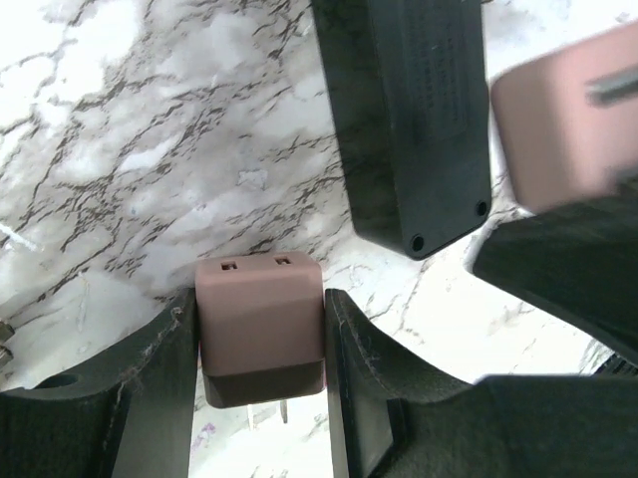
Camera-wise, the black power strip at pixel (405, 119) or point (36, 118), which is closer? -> Point (36, 118).
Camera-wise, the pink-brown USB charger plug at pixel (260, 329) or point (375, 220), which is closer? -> The pink-brown USB charger plug at pixel (260, 329).
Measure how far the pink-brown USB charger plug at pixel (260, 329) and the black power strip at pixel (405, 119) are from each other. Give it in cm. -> About 8.3 cm.
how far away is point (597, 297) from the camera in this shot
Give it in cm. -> About 9.5 cm.
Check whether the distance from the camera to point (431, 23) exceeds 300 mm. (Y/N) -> N.
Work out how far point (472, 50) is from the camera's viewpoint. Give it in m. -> About 0.154 m.
